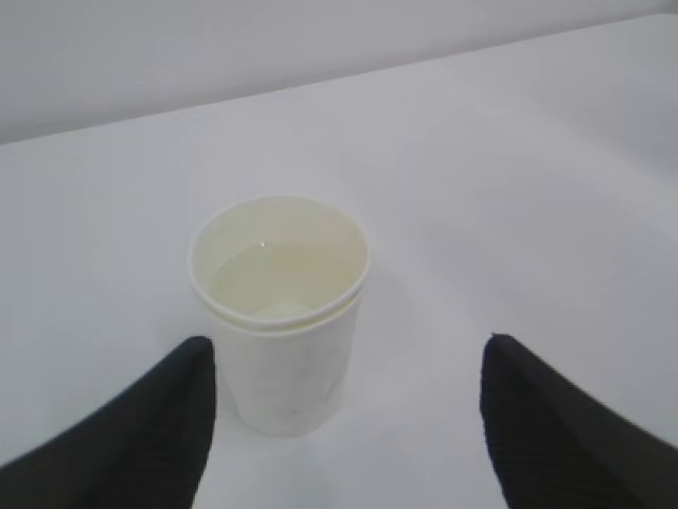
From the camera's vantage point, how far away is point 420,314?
286 mm

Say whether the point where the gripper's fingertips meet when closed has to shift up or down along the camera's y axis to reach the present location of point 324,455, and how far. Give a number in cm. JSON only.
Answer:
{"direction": "down", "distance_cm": 6.1}

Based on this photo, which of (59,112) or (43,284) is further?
(59,112)

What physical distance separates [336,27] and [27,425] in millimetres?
427

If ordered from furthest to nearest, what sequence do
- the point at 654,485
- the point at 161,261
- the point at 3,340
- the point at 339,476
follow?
the point at 161,261 > the point at 3,340 > the point at 339,476 > the point at 654,485

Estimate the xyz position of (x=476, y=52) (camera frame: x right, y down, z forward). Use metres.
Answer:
(0.158, -0.212, 0.603)

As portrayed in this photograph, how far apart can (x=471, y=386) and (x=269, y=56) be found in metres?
0.372

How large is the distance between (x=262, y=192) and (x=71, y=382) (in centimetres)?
17.6

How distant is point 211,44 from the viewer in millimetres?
463

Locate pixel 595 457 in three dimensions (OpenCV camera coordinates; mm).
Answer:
(35, 30, 71)

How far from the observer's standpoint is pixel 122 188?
374 millimetres

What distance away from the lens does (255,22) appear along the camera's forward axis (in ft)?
1.546

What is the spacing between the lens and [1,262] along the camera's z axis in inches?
12.27

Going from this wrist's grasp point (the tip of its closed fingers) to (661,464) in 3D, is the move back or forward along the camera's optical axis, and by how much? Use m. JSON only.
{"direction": "back", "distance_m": 0.051}

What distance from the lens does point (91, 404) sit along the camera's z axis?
23.9 centimetres

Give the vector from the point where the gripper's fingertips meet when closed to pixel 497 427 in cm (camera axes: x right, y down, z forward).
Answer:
(3.0, 0.8, -1.2)

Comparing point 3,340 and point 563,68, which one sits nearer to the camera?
point 3,340

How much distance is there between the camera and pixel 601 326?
0.282 m

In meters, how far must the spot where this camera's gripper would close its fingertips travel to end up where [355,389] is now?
0.134

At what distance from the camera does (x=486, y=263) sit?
1.049 feet

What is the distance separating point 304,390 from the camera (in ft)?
0.663

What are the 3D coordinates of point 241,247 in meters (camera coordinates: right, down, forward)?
(-0.042, 0.004, 0.221)

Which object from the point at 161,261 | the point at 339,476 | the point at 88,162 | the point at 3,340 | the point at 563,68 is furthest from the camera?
the point at 563,68

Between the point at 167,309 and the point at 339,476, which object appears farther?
the point at 167,309

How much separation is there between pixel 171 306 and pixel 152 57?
0.845ft

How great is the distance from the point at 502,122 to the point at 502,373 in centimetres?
40.1

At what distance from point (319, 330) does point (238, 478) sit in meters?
0.083
